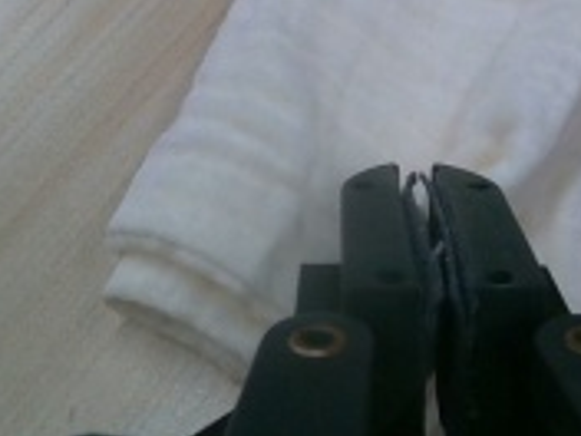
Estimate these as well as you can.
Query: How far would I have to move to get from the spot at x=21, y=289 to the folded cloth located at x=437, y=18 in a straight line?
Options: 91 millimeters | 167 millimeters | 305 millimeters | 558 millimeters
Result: 91 millimeters
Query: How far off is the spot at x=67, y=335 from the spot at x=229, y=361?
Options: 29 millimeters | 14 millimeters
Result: 29 millimeters
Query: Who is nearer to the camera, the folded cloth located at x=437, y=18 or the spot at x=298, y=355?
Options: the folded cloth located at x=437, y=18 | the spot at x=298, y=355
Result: the spot at x=298, y=355
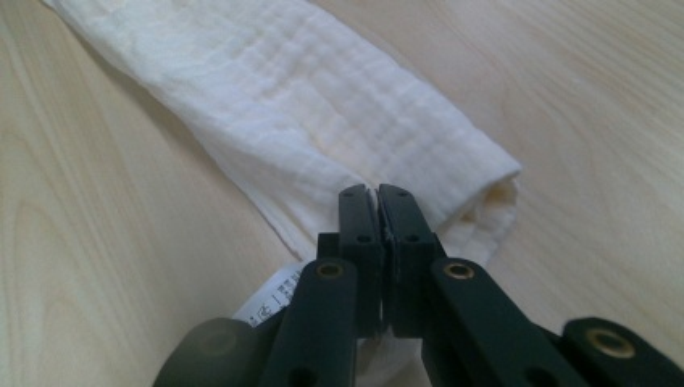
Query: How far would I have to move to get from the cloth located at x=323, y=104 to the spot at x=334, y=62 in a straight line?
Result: 21 millimeters
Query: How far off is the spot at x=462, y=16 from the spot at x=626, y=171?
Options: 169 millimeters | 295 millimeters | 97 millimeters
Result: 97 millimeters
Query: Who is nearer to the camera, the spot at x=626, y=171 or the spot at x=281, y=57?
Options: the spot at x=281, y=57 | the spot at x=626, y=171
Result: the spot at x=626, y=171
